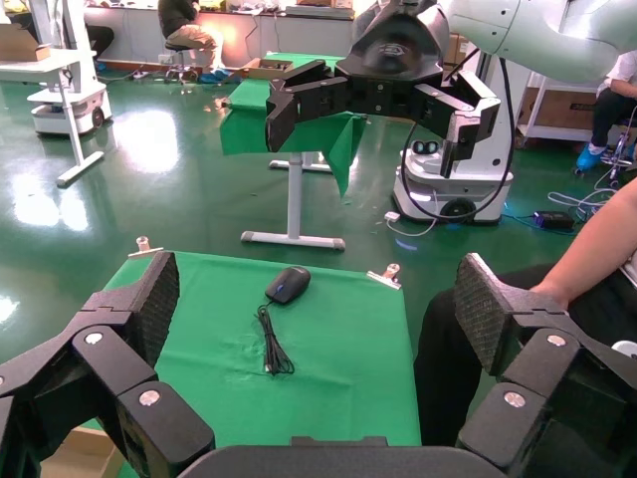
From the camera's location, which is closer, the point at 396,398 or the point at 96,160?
the point at 396,398

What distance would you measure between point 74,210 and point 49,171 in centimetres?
57.8

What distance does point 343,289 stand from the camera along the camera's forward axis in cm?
86.8

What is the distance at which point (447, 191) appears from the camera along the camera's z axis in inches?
92.96

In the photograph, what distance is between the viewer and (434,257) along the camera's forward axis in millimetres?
2173

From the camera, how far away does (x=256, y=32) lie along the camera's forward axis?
4.36 meters

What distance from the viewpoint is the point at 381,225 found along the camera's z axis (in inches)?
93.89

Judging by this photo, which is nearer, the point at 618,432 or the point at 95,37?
the point at 618,432

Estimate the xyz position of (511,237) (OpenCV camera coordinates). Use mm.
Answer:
(1028, -7, 2387)

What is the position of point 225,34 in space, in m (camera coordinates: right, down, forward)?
(-0.953, -2.087, 4.370)

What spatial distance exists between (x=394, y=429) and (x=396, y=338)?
0.18 meters

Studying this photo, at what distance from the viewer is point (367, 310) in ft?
2.70

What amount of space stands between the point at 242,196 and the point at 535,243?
65.35 inches

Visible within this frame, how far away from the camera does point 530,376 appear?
94 millimetres

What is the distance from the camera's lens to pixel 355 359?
72.0 cm

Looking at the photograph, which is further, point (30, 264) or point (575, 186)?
point (575, 186)

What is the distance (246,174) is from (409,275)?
53.85 inches
